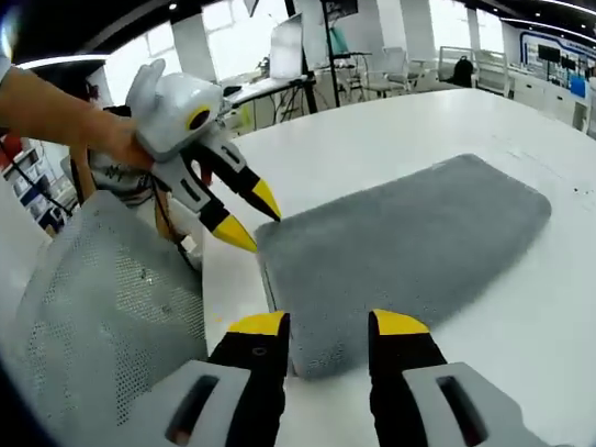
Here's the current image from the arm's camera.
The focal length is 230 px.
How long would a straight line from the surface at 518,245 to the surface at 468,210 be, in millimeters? 83 mm.
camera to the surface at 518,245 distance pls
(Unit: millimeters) 175 mm.
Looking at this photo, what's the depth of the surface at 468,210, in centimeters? 23.3 cm.
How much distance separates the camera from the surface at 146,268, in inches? 8.3 in.
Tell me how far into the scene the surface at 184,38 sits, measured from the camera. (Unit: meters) 2.912 m.
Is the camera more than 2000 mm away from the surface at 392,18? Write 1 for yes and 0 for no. 1
